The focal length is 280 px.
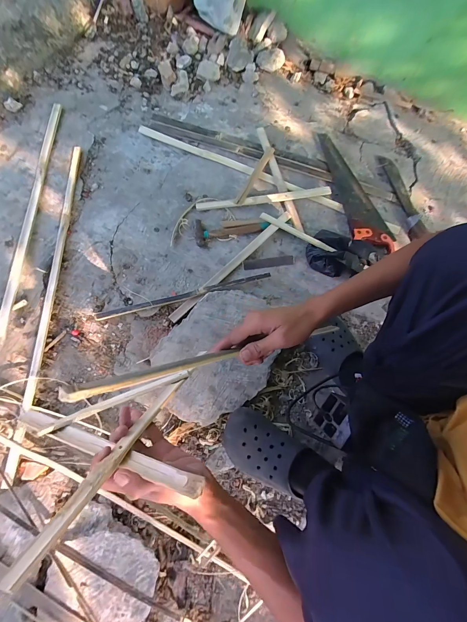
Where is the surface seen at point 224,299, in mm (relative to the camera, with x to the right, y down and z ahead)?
(-23, -27, 688)

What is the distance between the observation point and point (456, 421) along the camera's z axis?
408 mm

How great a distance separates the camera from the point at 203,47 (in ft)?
3.464

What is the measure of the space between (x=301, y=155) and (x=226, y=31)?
2.032 feet

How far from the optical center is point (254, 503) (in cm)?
61.3

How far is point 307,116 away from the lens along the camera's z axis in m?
1.003

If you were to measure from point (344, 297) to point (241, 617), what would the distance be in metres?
0.648

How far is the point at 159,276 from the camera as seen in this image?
0.758 metres

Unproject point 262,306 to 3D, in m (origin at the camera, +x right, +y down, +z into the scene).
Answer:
(0.073, -0.011, 0.697)

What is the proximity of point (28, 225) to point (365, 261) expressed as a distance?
3.033ft

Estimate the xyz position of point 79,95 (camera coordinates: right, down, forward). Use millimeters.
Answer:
(-526, -740, 959)

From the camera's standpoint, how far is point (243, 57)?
1047 mm

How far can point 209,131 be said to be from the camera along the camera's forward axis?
0.958 meters

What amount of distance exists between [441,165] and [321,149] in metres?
0.416

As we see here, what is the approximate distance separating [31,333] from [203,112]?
89.1 centimetres

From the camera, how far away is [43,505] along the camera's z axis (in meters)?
0.568

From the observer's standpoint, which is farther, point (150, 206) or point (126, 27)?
point (126, 27)

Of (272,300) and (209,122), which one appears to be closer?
(272,300)

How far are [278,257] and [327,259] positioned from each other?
132 mm

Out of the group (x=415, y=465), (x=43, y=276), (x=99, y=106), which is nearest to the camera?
(x=415, y=465)

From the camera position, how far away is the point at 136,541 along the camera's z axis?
1.771ft

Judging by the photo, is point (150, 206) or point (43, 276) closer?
point (43, 276)

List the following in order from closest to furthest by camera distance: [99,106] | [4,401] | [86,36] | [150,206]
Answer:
[4,401], [150,206], [99,106], [86,36]
